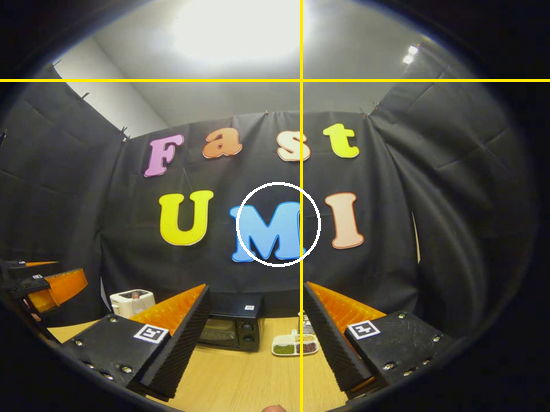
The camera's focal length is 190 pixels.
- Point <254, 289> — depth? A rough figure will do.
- 73 centimetres
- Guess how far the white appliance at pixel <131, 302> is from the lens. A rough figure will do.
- 45 centimetres
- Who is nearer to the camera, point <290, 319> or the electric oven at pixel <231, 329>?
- the electric oven at pixel <231, 329>
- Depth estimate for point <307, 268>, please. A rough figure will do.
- 75 centimetres
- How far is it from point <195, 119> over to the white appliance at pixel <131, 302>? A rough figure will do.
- 283 centimetres
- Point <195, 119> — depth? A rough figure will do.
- 238 centimetres
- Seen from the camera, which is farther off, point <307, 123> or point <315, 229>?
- point <307, 123>
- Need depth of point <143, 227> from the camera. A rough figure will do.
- 80 centimetres
